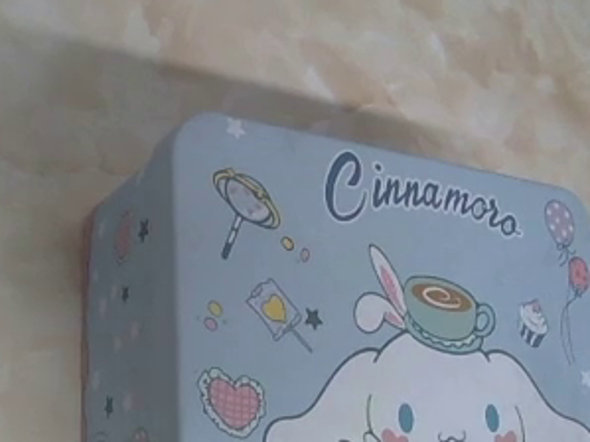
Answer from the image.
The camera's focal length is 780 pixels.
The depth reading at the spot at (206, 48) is 0.317 metres.
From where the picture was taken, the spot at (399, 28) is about 0.390 metres away.
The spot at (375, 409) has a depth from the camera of 0.217 metres.
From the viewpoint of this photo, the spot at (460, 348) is 0.242 metres away.
